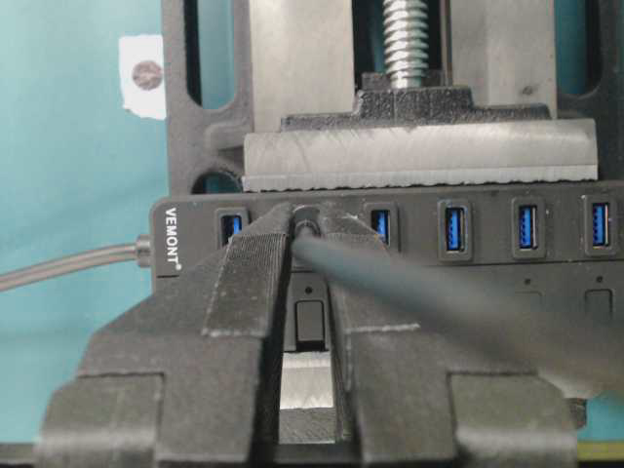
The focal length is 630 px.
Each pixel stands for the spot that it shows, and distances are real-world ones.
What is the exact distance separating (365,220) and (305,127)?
0.104 feet

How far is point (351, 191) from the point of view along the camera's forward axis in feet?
0.585

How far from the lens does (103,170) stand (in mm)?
232

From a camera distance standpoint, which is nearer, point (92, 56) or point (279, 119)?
point (279, 119)

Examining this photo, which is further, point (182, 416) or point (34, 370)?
point (34, 370)

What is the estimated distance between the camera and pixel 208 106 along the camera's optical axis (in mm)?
231

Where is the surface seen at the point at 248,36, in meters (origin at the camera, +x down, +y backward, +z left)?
(-0.070, -0.216, 0.021)

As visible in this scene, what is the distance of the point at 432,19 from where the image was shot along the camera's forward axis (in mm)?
213

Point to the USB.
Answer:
[307,220]

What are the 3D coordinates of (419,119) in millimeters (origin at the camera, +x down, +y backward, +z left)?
(-35, -183, -32)

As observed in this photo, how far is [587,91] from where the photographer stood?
226mm

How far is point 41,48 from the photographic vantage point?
0.752 feet

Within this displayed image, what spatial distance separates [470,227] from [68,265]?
0.387 feet

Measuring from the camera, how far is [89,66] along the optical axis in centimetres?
23.0

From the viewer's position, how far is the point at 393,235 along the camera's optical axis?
6.96 inches

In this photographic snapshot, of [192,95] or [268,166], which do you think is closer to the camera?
[268,166]

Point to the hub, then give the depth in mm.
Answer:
(487, 283), 180 mm

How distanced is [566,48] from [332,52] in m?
0.093

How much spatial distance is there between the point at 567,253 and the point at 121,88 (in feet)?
0.530

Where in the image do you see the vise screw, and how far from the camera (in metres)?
(407, 39), 0.188 metres
